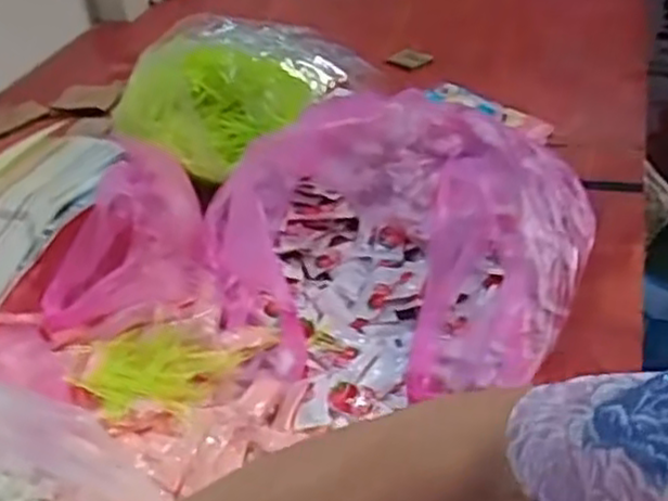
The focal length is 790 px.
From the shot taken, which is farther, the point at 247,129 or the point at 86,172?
the point at 247,129

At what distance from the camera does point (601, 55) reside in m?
1.241

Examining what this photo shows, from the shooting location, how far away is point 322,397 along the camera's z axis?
573 mm

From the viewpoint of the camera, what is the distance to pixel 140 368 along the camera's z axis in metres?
0.584

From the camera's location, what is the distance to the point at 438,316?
0.626 meters

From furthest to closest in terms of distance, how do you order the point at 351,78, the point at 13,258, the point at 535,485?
the point at 351,78, the point at 13,258, the point at 535,485

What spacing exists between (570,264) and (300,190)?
25.3 cm

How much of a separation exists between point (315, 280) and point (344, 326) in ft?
0.232

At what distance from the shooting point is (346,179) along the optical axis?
743 millimetres

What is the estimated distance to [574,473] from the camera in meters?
0.284

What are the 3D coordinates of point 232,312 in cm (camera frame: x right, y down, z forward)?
(-8.4, 5.2, 65.2)

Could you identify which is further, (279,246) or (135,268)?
(279,246)

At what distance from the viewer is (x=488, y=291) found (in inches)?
24.43

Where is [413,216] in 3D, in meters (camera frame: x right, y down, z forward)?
(0.071, -0.031, 0.711)

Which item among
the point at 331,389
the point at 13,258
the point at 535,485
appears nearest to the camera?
the point at 535,485

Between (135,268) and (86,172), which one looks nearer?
(135,268)

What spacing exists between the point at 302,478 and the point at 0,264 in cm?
44.9

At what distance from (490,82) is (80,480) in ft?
2.998

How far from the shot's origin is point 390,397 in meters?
0.581

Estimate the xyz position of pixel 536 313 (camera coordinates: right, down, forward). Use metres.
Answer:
(0.150, 0.047, 0.592)

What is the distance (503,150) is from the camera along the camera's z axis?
0.725 m

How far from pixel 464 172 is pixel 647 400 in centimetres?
47.3

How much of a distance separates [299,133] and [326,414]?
25.5cm
